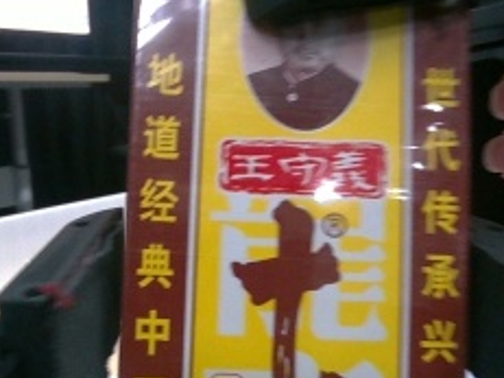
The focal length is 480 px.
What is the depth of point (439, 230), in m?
0.077
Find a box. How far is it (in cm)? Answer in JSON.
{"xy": [297, 245], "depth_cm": 7.8}
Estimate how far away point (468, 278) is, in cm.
7.7
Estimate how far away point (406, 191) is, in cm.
7.8
